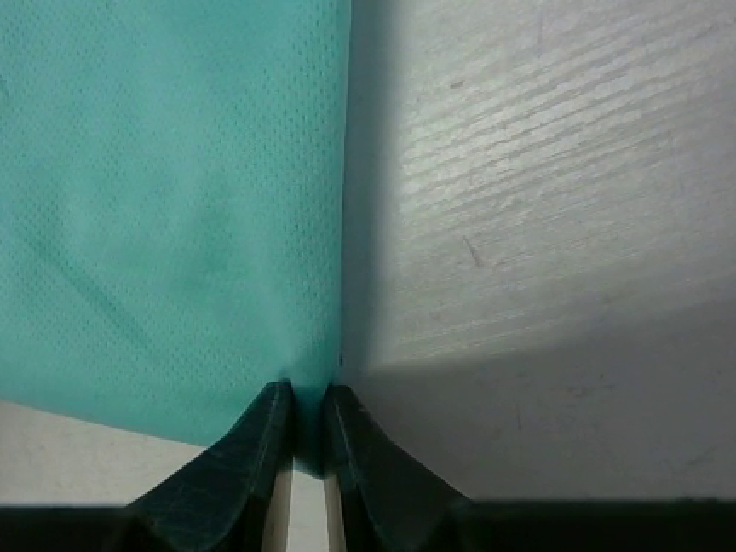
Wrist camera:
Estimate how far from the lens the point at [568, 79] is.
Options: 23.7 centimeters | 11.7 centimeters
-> 11.7 centimeters
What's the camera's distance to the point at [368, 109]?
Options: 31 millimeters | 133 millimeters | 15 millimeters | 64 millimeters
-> 133 millimeters
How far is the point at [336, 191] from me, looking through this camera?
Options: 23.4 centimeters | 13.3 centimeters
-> 13.3 centimeters
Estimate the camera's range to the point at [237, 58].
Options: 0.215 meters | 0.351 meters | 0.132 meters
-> 0.132 meters
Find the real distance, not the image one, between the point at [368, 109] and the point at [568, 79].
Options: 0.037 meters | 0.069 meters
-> 0.037 meters
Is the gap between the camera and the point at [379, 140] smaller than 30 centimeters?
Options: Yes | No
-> Yes
